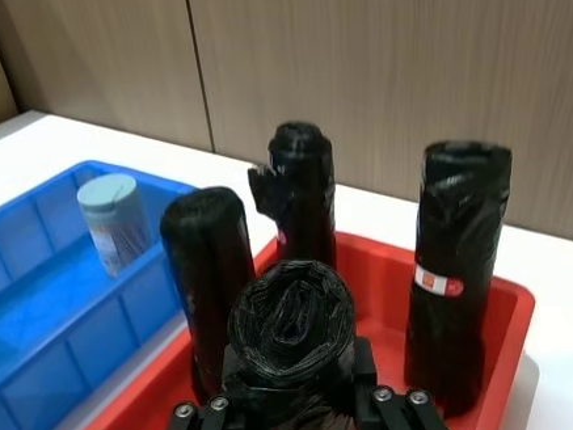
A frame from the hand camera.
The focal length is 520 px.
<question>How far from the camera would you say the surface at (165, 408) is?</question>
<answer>294 millimeters</answer>
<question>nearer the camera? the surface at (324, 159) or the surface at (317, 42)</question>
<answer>The surface at (324, 159)</answer>
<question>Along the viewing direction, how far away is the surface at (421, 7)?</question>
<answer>423 millimeters</answer>
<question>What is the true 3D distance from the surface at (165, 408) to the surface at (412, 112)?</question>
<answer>332 millimeters</answer>
